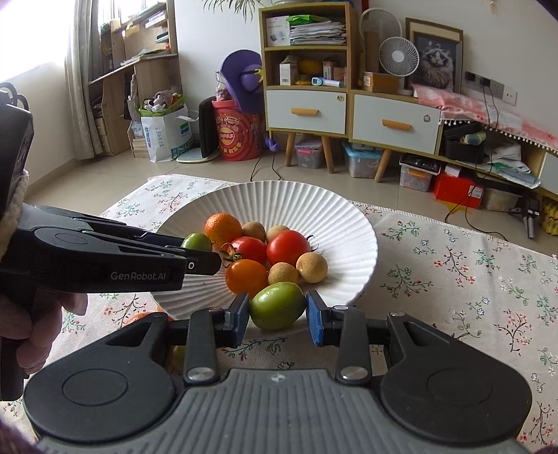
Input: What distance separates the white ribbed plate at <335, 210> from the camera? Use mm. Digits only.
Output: 266
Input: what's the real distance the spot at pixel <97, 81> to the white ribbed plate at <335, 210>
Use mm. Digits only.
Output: 2209
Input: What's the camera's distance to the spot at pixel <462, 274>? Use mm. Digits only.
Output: 229
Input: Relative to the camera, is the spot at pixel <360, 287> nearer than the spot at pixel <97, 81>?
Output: yes
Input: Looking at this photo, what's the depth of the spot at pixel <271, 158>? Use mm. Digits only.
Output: 1323
